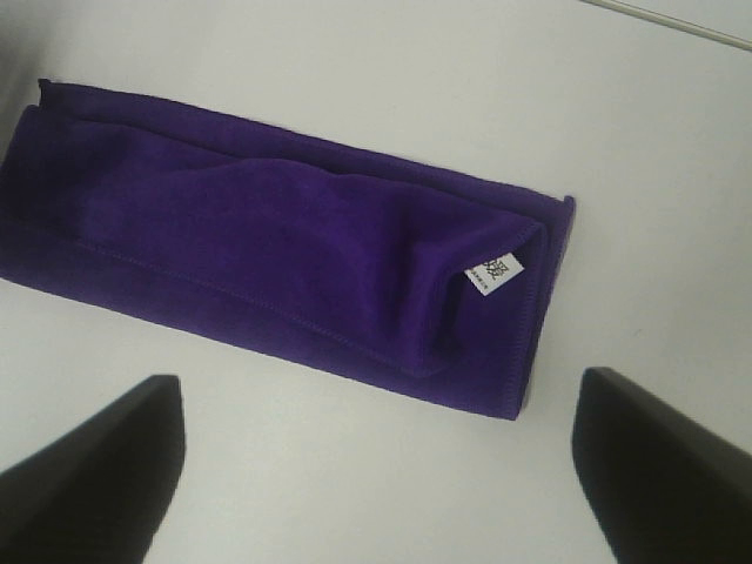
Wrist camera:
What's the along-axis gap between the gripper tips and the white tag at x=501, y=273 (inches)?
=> 6.6 in.
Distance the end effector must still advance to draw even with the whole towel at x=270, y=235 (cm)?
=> 20.4 cm.
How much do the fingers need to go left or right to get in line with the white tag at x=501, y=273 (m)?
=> 0.066 m to the right.
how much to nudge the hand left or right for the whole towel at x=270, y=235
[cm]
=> 5.3 cm to the left.
